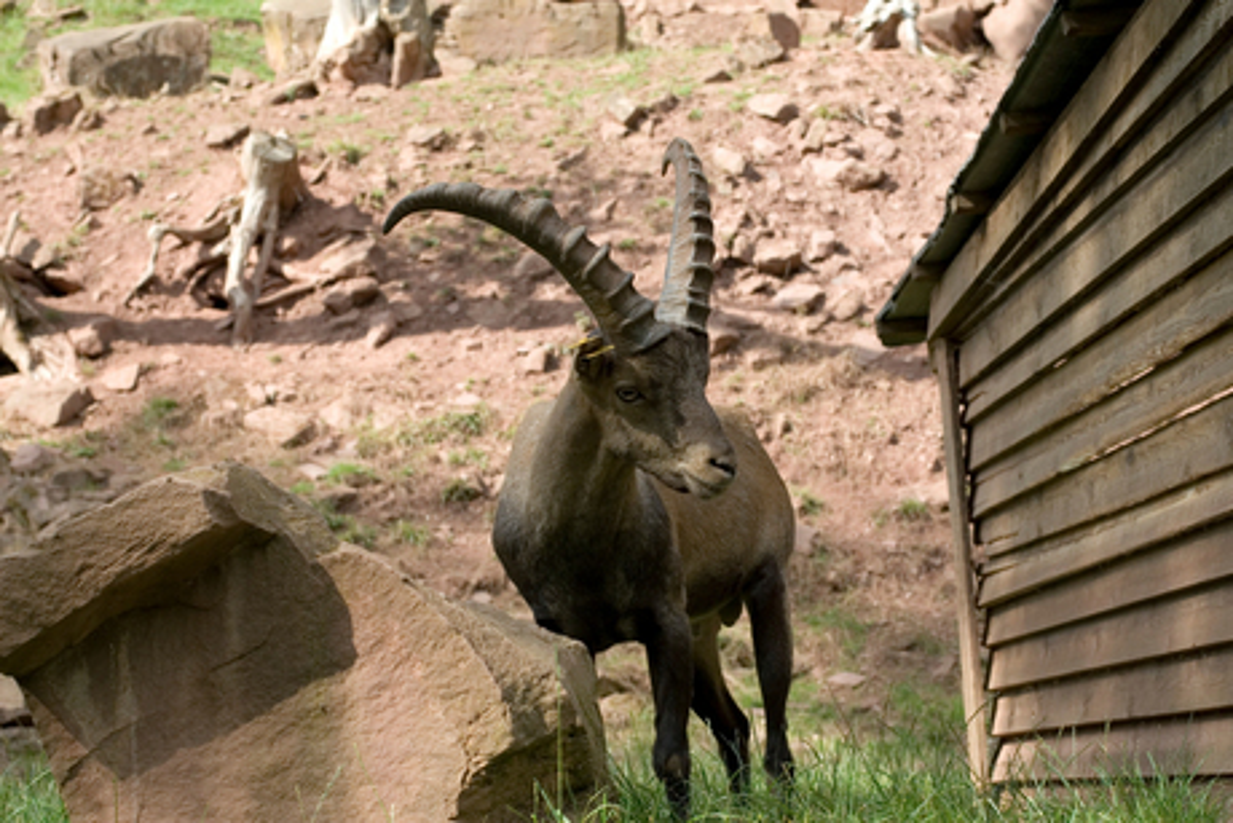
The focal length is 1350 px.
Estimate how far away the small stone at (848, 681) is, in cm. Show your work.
Opposite edges: (827, 678), (865, 681)
Physical span ≈ 32.5 cm
Span in the image = sqrt((865 - 827)^2 + (681 - 678)^2) = 38 px
Distance = focal length * physical span / span in the image = 1350 * 32.5 / 38 = 1154.6 cm
